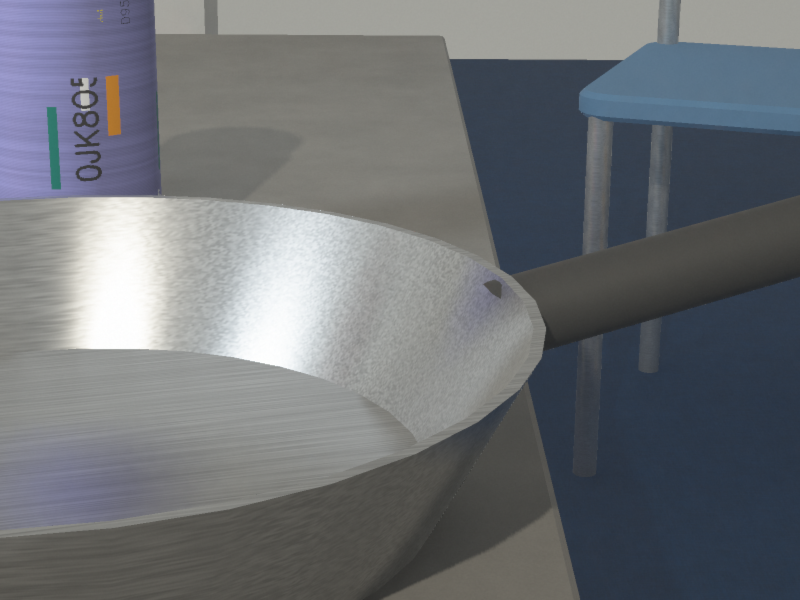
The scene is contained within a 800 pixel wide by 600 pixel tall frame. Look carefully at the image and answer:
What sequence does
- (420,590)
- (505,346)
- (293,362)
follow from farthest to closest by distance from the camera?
(293,362) → (505,346) → (420,590)

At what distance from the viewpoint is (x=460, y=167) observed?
74.5 centimetres

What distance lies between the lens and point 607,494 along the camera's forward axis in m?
1.88

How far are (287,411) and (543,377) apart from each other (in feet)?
5.96

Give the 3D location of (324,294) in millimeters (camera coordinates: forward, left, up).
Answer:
(474, 22, 2)

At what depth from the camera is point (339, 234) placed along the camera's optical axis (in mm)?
477

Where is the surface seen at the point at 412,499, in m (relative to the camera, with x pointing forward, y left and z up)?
(0.328, -0.003, -0.041)

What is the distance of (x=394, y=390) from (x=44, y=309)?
0.12 meters

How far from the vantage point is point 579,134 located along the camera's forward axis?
3.79 m

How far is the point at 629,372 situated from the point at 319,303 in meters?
1.83

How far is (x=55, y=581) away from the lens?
287 mm

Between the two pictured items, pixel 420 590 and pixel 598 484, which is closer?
pixel 420 590

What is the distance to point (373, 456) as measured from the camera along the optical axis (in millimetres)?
412

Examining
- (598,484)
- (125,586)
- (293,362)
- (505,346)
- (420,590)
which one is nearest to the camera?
(125,586)

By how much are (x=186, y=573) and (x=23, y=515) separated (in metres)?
0.10

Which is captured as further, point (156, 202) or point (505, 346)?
point (156, 202)

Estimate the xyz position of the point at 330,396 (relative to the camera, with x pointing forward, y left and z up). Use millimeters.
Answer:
(452, 19, -27)

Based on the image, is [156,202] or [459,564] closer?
[459,564]

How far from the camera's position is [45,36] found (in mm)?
530

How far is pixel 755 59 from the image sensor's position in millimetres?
2013

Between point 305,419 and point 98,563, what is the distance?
15.3 cm

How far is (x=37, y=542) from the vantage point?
0.913ft

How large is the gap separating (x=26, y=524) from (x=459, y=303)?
129mm
